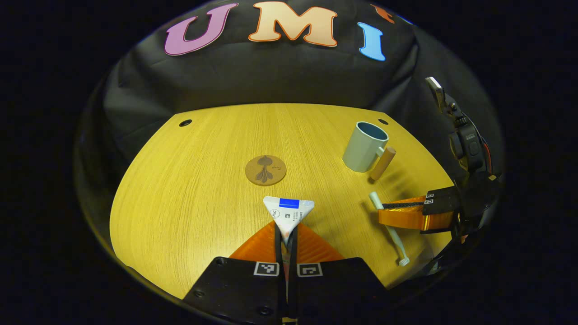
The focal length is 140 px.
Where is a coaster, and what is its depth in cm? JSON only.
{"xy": [265, 169], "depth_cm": 27.9}
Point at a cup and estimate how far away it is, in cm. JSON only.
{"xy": [368, 140], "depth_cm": 23.4}
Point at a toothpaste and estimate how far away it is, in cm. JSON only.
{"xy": [287, 210], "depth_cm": 13.9}
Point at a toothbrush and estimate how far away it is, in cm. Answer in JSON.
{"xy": [396, 238], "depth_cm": 14.9}
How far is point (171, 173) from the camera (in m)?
0.251
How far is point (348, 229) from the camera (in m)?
0.197
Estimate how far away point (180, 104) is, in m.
0.444
